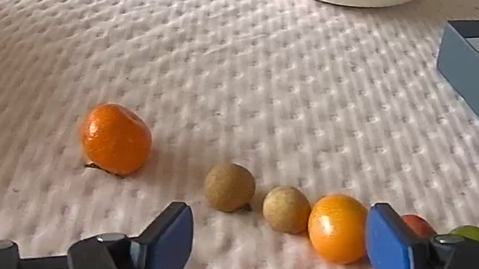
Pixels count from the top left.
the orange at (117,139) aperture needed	4.0cm
